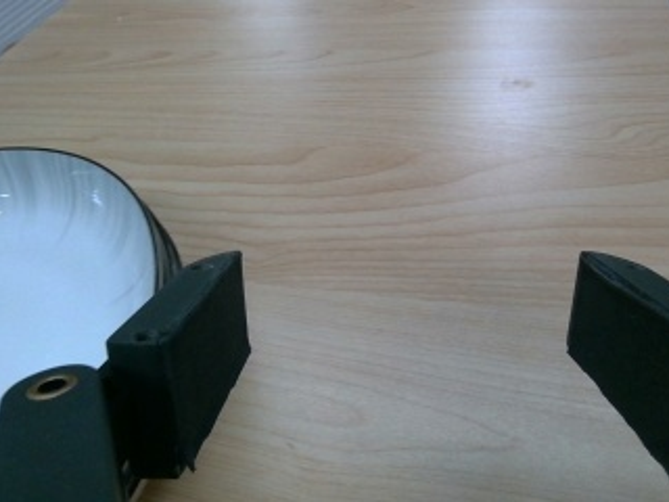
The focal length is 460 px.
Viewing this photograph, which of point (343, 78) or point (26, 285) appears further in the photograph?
point (343, 78)

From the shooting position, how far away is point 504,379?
0.490ft

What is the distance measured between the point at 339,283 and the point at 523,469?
92mm

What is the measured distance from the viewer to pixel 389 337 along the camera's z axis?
16.6cm

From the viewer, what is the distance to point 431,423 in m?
0.145

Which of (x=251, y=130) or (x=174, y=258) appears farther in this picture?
(x=251, y=130)

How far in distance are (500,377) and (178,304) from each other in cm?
11.6

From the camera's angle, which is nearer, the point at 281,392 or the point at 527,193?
the point at 281,392

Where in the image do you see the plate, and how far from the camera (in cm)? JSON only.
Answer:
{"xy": [24, 291], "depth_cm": 17.5}

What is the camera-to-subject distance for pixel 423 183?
0.212 m

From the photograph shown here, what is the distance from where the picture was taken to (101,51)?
1.135 ft

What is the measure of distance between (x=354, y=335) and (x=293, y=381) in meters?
0.027

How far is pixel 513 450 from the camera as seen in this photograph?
13.6 centimetres

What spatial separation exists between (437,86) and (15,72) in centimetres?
30.3

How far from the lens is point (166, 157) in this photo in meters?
0.254

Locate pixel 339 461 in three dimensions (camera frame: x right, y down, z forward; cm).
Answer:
(0.2, 6.6, 14.3)

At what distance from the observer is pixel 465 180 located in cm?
20.8

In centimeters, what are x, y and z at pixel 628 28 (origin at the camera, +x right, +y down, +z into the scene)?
(18.0, -13.7, 26.3)
